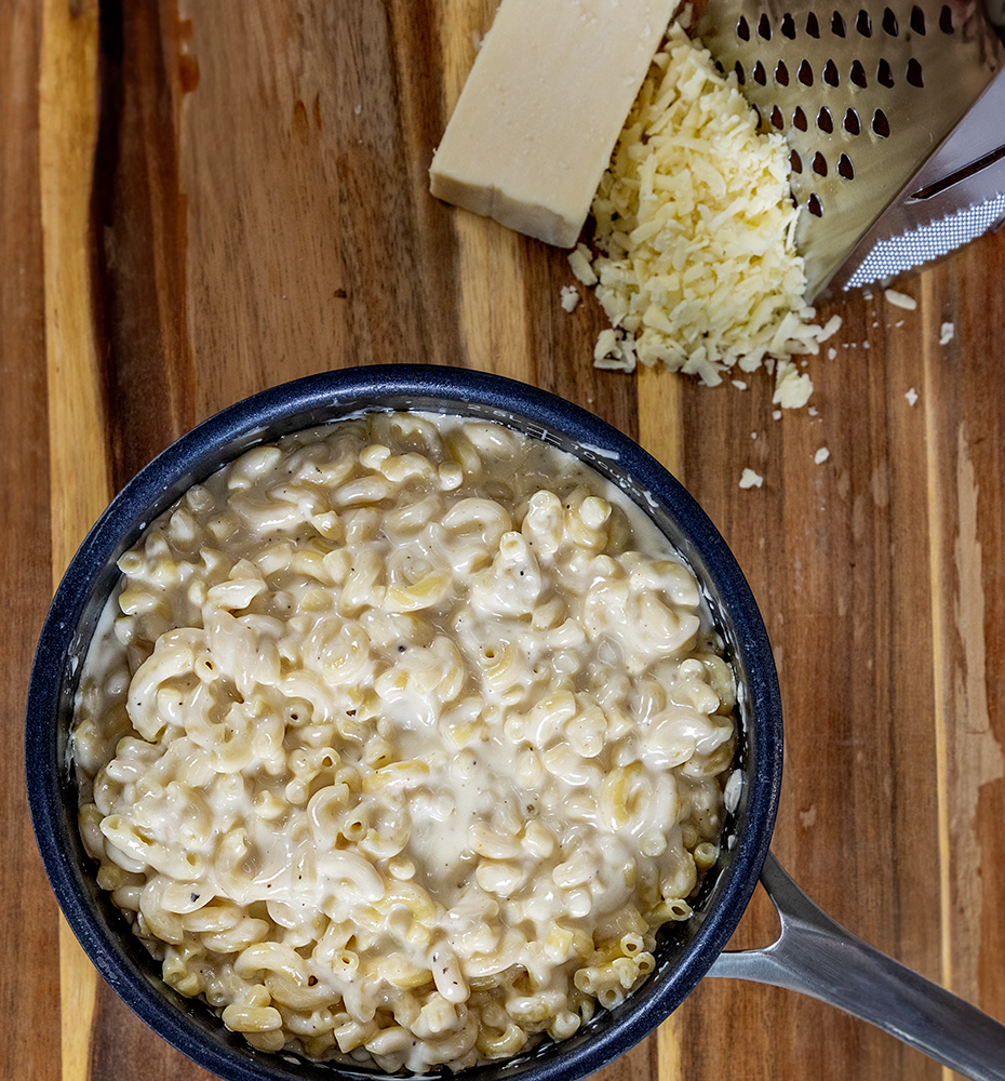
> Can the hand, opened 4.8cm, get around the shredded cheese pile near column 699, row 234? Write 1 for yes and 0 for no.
0
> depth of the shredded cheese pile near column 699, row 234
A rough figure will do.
45cm
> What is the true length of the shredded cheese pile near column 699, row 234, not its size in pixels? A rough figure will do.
10cm
